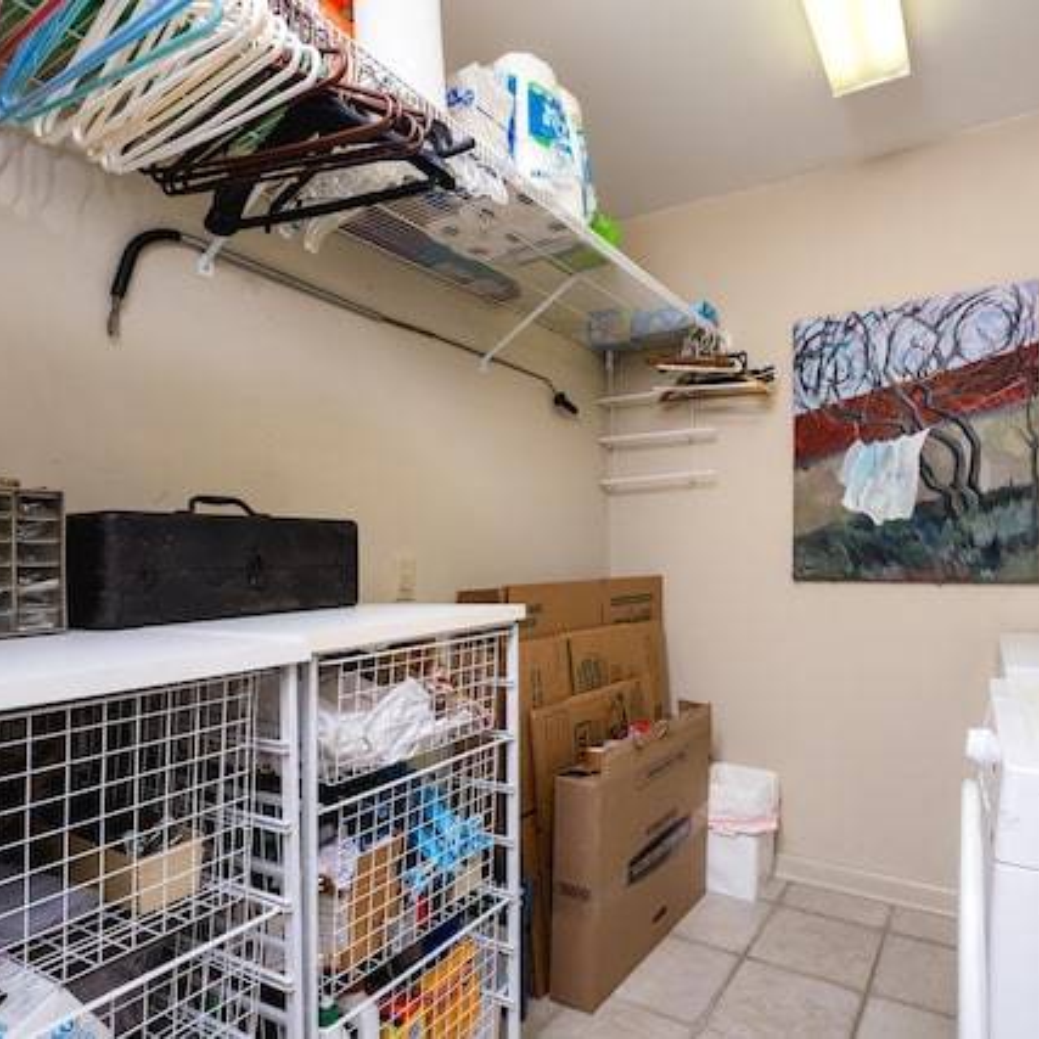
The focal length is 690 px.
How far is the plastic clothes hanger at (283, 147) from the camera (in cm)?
105.9
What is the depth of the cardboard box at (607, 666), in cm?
226.6
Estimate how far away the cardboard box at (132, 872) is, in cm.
89.6
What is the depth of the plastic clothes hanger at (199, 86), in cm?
92.3
